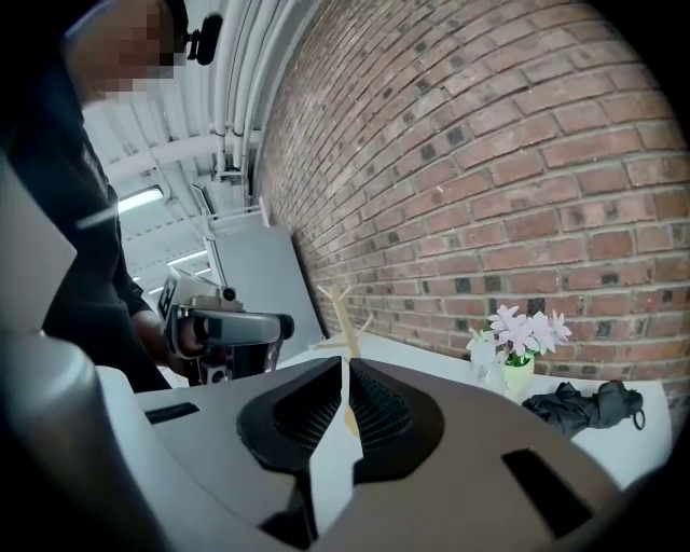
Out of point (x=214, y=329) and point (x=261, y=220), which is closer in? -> Point (x=214, y=329).
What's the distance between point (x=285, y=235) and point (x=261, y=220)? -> About 806 mm.
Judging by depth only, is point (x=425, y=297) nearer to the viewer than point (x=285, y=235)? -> Yes.
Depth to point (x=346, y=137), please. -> About 504 mm.
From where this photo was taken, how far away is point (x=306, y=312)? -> About 1156 mm.
